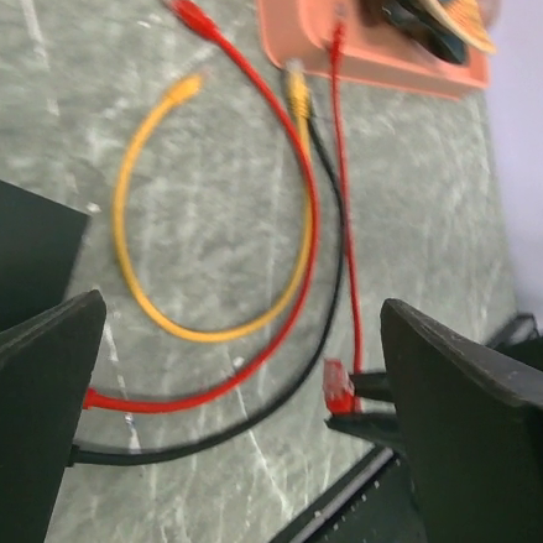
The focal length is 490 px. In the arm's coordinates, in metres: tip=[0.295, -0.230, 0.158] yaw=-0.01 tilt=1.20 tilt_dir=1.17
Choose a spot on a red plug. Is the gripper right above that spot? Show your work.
Red plug: pixel (188, 11)
Where the gripper would land: (57, 311)
Offset right in the image ~ 0.061 m
Offset up in the image ~ 0.194 m
Image right, in the arm's axes = (cos(yaw), sin(yaw)) = (cos(-0.01), sin(-0.01)) = (1.000, -0.010)
Image up, in the arm's axes = (-sin(yaw), cos(yaw)) = (0.010, 1.000)
Move = offset right * image right + offset up * image up = 0.061 * (1.000, -0.010) + 0.194 * (0.010, 1.000) = (0.063, 0.193) m
Target = tip + move = (0.295, -0.230) + (0.063, 0.193) = (0.358, -0.037) m
Distance to move = sqrt(0.063**2 + 0.193**2) = 0.203 m
Lined up (within 0.02 m)? 0.203 >= 0.02, so no
